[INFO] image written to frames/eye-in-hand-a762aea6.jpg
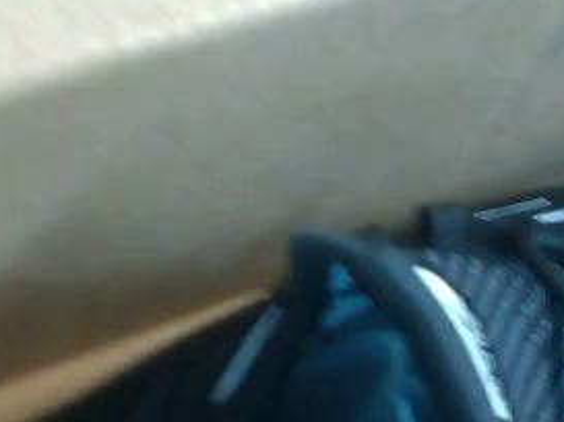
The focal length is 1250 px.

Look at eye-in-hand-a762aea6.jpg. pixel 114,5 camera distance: 18.0 centimeters
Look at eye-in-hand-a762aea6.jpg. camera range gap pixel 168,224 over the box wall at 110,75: 5.7 centimeters
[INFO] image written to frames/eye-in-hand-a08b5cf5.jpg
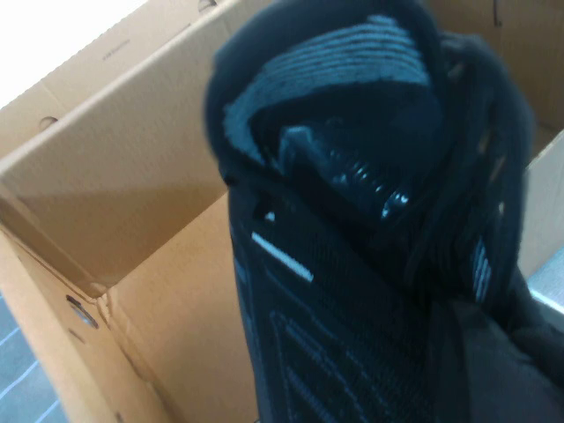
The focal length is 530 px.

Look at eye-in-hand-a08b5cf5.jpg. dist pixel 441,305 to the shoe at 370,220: 2.9 centimeters
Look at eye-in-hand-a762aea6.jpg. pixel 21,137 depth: 18.1 centimeters
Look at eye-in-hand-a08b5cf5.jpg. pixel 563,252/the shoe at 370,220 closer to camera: The shoe at 370,220
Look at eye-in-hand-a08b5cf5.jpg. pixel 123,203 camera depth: 35.3 centimeters
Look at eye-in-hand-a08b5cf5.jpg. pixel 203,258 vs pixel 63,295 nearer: Pixel 63,295
